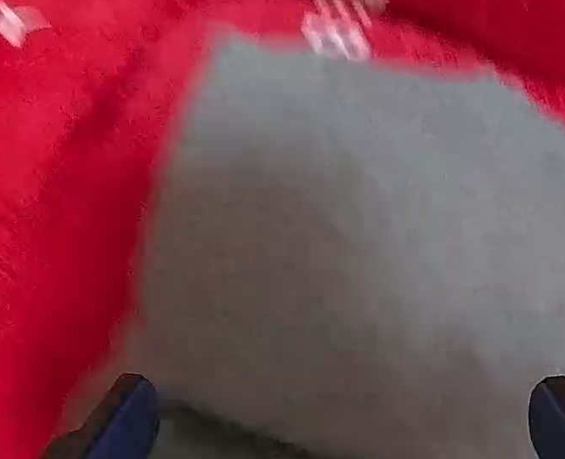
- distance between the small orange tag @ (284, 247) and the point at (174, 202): small orange tag not visible
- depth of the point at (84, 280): 184 millimetres
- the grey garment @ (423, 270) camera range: 172 millimetres
